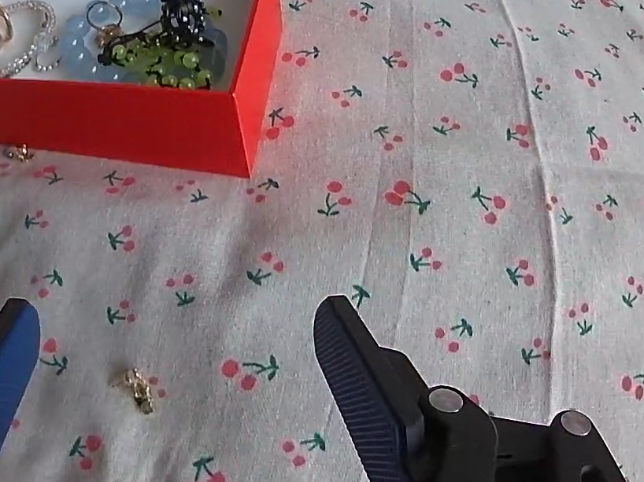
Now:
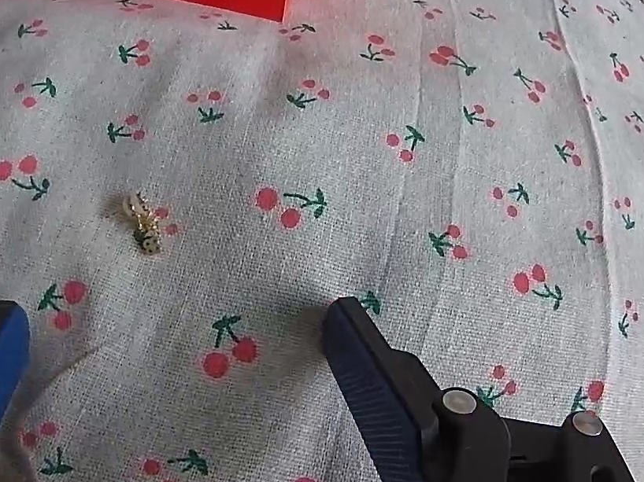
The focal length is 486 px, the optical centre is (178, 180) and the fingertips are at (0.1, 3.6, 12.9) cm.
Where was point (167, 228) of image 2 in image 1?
[157, 392]
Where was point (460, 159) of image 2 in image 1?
[403, 309]
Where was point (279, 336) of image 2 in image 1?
[241, 472]
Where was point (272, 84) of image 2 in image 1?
[236, 261]
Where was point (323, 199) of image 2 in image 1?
[276, 363]
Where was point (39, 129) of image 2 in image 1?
[55, 315]
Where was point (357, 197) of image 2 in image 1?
[305, 357]
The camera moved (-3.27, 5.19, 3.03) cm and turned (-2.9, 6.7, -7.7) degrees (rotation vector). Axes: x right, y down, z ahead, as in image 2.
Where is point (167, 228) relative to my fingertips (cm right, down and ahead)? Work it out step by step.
Same point in image 1: (157, 392)
Lens distortion: too large to triangulate
Estimated depth ~ 12.9 cm
Right of the camera = (x - centre x) * depth / focal length = (167 - 178) * 12.9 / 486 = -0.3 cm
Down from the camera = (y - centre y) * depth / focal length = (228 - 180) * 12.9 / 486 = 1.3 cm
From the fingertips = (right, down, depth) - fingertips = (-0.3, 1.3, 12.9) - (0.1, 3.6, 12.9) = (-0.4, -2.3, 0.0) cm
Between the fingers? no
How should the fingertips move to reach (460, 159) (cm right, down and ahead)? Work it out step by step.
Same point in image 1: (403, 309)
Lens distortion: too large to triangulate
Estimated depth ~ 13.1 cm
Right of the camera ~ 8.6 cm
Down from the camera ~ -0.6 cm
From the fingertips = (right, down, depth) - fingertips = (8.6, -0.6, 13.1) - (0.1, 3.6, 12.9) = (8.5, -4.2, 0.2) cm
Between the fingers? no
